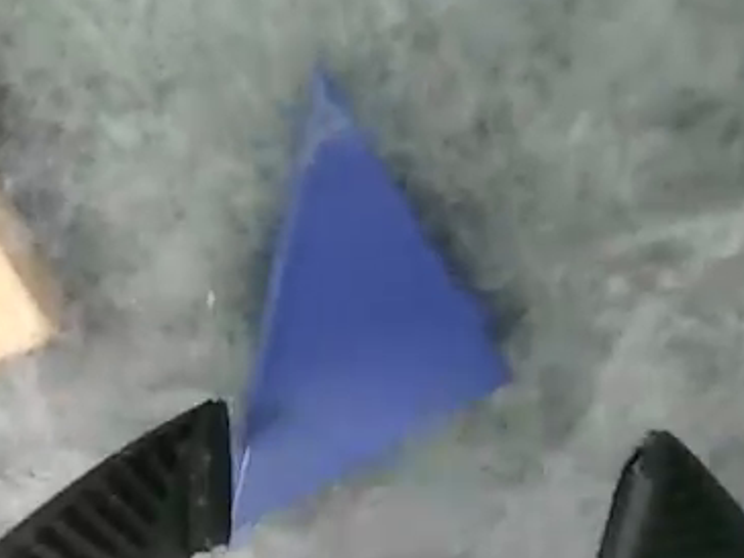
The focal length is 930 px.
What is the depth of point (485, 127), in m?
0.118
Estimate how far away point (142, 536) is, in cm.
10.1
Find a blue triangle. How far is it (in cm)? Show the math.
Location: (356, 313)
Edges: (266, 300), (498, 348)
Size in pixels = √((498 - 266)² + (348 - 300)²) = 237 px
Real size ≈ 3.2 cm
Distance from the camera = focal length · real size / size in pixels = 930 · 3.2 / 237 = 12.6 cm
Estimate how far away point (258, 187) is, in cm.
12.3
